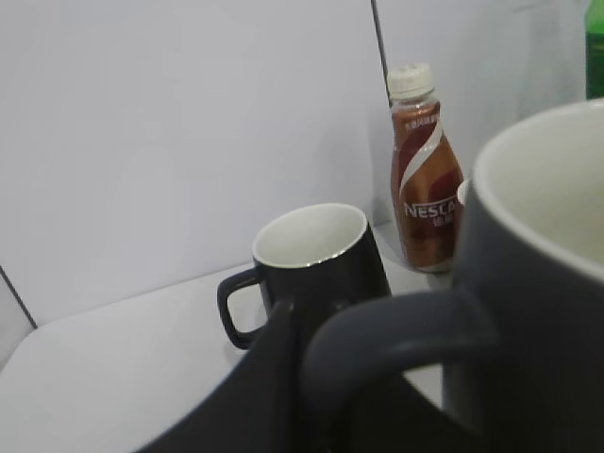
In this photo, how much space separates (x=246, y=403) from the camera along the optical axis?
2.89 inches

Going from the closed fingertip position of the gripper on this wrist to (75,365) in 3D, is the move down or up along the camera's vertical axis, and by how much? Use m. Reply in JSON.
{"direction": "down", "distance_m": 0.097}

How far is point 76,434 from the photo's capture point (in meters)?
0.32

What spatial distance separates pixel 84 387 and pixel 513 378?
1.193 ft

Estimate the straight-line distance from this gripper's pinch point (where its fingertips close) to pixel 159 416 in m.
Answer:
0.24

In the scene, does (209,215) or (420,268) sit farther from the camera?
(209,215)

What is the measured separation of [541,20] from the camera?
0.42m

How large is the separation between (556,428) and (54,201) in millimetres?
435

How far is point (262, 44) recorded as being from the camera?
39.2cm

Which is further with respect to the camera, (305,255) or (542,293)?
(305,255)

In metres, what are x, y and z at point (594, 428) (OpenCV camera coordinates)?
(0.041, 0.031, 0.065)

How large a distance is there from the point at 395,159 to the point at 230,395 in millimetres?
306

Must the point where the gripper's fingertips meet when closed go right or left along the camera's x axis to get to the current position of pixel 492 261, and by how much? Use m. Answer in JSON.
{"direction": "right", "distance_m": 0.029}

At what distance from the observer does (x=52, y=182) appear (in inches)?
16.18

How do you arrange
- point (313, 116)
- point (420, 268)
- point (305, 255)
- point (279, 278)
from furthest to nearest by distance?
point (313, 116), point (420, 268), point (305, 255), point (279, 278)

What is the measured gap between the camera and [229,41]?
0.39 metres

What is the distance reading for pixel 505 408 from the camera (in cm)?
8.0

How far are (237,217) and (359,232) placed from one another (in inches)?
7.02

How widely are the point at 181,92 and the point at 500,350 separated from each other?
14.51 inches

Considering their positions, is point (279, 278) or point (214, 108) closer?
point (279, 278)

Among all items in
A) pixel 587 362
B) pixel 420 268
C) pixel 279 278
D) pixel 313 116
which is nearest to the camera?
pixel 587 362

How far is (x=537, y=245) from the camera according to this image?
0.07 meters

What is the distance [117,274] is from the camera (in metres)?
0.46

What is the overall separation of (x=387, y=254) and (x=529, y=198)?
0.32 m

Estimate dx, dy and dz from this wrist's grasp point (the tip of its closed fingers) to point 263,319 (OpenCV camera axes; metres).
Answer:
(-0.033, 0.057, 0.258)

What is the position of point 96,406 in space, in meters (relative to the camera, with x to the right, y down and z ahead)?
(-0.148, 0.141, 0.337)

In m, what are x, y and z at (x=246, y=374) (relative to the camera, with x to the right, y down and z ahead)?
(-0.010, 0.029, 0.083)
